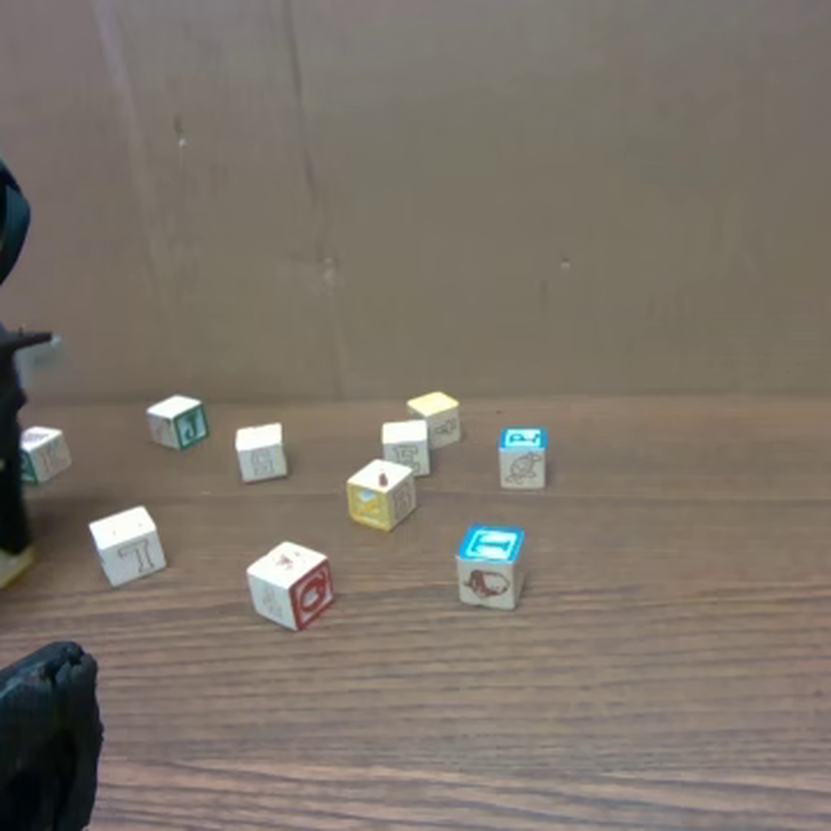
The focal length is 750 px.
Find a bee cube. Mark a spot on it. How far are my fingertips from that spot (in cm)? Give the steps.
Where the fingertips would meet: at (487, 687), depth ≈ 9.5 cm
Bee cube: at (488, 566), depth ≈ 38.4 cm
Forward = object depth - fingertip depth = 38.4 - 9.5 = 28.9 cm
Right of the fingertips ≈ 0.0 cm
Down from the fingertips ≈ 4.4 cm
Distance = √(forward² + right² + down²) = √(28.9² + 0.0² + 4.4²) = 29.2 cm
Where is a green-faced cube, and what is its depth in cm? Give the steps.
Position in the image: (176, 416)
Edge pixels: (148, 422), (206, 422)
Size in pixels = 206 - 148 = 58 px
Actual size ≈ 4.2 cm
Distance from the camera = focal length · actual size / size in pixels = 750 · 4.2 / 58 = 54.3 cm
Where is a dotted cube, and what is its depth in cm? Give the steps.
Position in the image: (130, 550)
Edge pixels: (118, 516), (139, 574)
Size in pixels = √((139 - 118)² + (574 - 516)²) = 62 px
Actual size ≈ 3.6 cm
Distance from the camera = focal length · actual size / size in pixels = 750 · 3.6 / 62 = 43.5 cm
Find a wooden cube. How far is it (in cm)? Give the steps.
Position in the image: (289, 578)
Edge pixels: (258, 612), (323, 557)
Size in pixels = √((323 - 258)² + (612 - 557)²) = 85 px
Actual size ≈ 4.5 cm
Distance from the camera = focal length · actual size / size in pixels = 750 · 4.5 / 85 = 39.7 cm
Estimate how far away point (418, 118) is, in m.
0.556
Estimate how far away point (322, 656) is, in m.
0.365
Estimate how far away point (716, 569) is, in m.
0.412
